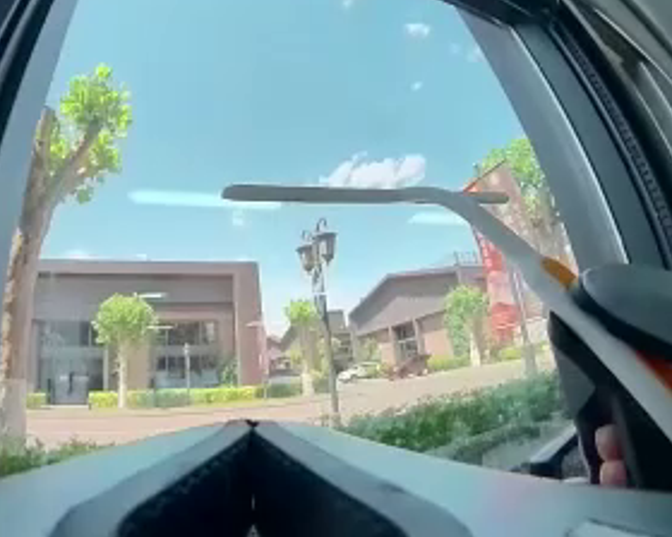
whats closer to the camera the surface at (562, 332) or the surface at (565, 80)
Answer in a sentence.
When the surface at (562, 332) and the surface at (565, 80) are compared by distance to the camera, the closer is the surface at (562, 332).

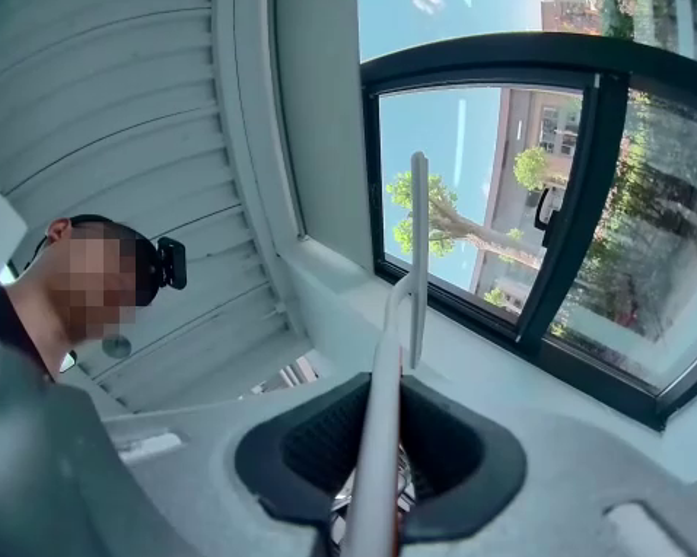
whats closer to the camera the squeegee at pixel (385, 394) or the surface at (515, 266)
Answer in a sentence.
When the squeegee at pixel (385, 394) and the surface at (515, 266) are compared by distance to the camera, the closer is the squeegee at pixel (385, 394).

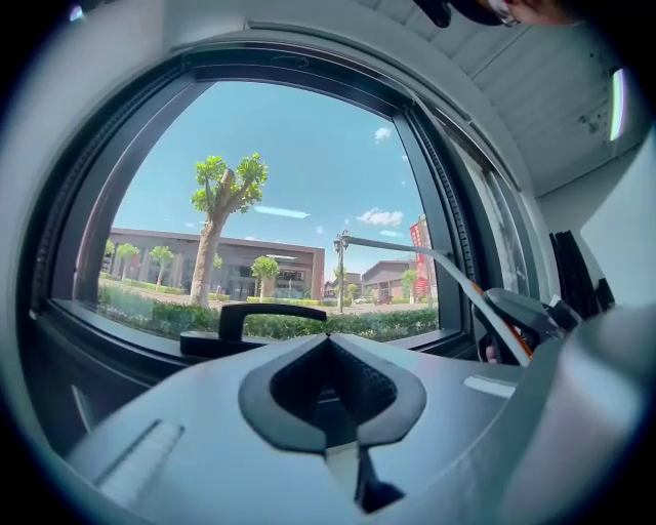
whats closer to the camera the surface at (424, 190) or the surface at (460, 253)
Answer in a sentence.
When the surface at (424, 190) and the surface at (460, 253) are compared by distance to the camera, the closer is the surface at (460, 253).

